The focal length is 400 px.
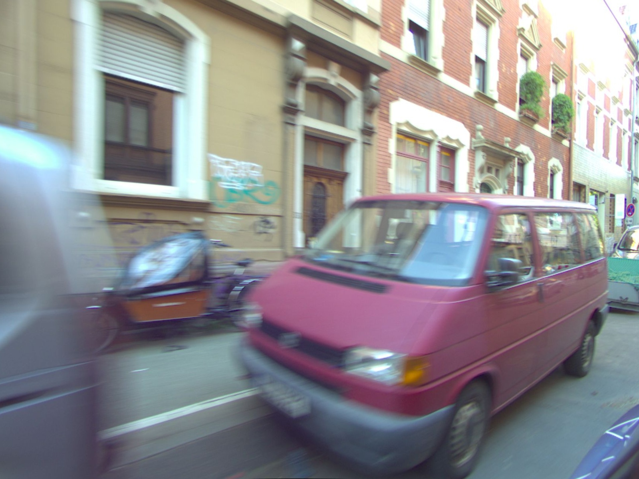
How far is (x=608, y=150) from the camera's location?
20822 mm

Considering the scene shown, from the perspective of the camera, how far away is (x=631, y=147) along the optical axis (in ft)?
80.0

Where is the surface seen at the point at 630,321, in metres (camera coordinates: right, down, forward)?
(5.69, 1.44, 7.61)

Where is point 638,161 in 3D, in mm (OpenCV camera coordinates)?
(19719, -4714, 25687)

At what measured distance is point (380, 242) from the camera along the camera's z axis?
177 inches

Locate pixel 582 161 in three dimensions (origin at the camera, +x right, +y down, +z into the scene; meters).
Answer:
(11.16, -3.24, 17.53)

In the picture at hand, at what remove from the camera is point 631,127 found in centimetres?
2416

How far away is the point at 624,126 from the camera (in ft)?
75.4

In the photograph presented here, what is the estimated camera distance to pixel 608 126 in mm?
20686

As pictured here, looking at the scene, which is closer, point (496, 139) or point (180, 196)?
point (180, 196)

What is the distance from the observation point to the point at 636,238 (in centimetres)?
1337

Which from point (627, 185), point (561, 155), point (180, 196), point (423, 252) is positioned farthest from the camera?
point (627, 185)

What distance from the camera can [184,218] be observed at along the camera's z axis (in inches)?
205

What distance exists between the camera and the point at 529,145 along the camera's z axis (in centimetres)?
1357

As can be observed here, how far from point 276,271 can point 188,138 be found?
9.53 ft

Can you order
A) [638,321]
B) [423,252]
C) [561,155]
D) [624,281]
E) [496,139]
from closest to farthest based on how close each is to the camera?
1. [423,252]
2. [638,321]
3. [624,281]
4. [496,139]
5. [561,155]

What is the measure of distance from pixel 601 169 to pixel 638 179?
862 centimetres

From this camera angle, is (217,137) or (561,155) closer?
(217,137)

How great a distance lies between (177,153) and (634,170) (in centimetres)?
2880

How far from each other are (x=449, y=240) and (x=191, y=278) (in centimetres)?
285

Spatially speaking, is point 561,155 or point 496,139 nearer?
point 496,139

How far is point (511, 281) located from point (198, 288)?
3.38 m

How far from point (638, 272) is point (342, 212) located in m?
8.62
